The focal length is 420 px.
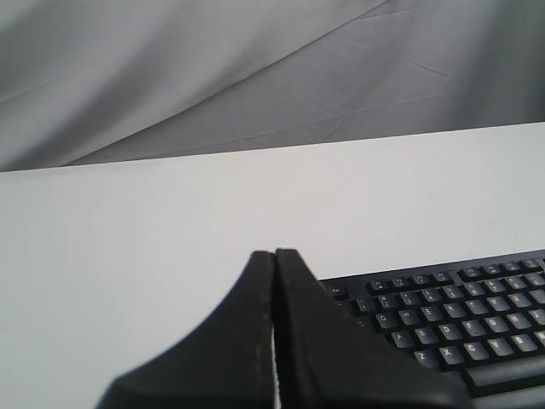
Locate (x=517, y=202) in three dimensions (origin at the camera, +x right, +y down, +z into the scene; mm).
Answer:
(294, 20, 505)

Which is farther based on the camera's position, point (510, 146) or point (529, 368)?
point (510, 146)

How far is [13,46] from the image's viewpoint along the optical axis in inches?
31.49

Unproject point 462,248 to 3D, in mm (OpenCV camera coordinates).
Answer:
(198, 65, 436)

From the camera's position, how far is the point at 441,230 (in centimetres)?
46.1

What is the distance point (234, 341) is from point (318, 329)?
1.6cm

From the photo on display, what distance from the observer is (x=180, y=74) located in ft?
3.009

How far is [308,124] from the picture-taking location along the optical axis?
1.048 meters

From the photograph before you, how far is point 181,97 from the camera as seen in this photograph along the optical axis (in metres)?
0.946

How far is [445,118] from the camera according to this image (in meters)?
1.082

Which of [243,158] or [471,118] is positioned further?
[471,118]

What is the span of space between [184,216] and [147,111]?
52.2 centimetres

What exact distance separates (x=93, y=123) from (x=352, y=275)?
29.24 inches

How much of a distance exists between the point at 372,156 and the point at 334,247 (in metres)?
0.214

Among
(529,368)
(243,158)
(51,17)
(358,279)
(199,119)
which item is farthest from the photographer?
(199,119)

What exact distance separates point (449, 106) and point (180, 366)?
1.124 m

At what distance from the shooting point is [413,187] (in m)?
0.534

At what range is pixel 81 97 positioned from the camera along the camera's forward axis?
2.909ft

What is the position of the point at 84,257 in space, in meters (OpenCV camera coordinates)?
(-0.196, 0.076, 0.446)

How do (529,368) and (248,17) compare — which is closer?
(529,368)

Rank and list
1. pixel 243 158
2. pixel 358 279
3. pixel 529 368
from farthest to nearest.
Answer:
pixel 243 158
pixel 358 279
pixel 529 368

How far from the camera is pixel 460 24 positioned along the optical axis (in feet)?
3.152

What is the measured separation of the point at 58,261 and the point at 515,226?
1.619ft
